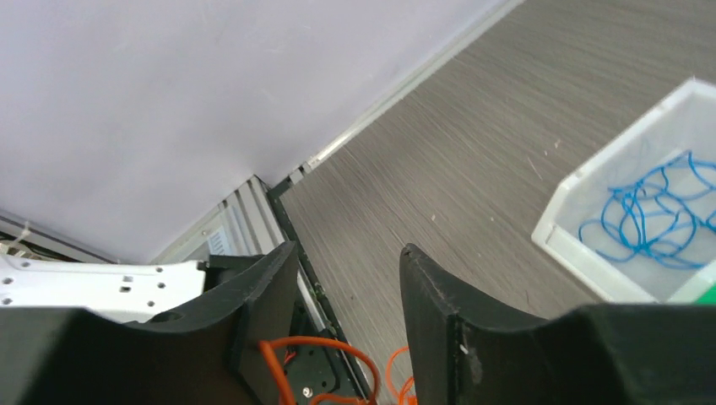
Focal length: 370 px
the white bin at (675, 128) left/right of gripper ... right
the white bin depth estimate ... 32.5 centimetres
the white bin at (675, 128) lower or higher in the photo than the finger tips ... higher
